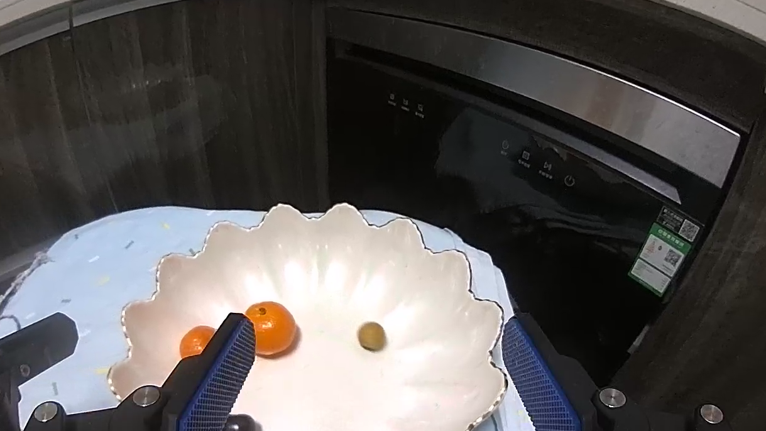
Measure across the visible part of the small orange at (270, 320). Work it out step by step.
True size ≈ 4.3 cm
Edge pixels: (264, 301), (281, 353)
Apparent size = √((281 - 264)² + (353 - 301)²) = 55 px
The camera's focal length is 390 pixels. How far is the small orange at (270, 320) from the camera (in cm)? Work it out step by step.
Distance = focal length · true size / apparent size = 390 · 4.3 / 55 = 30.5 cm
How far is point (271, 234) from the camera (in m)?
0.358
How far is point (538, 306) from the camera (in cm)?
43.6
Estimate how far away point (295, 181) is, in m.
0.748
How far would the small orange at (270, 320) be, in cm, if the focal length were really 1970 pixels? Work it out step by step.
Distance = focal length · true size / apparent size = 1970 · 4.3 / 55 = 154.0 cm
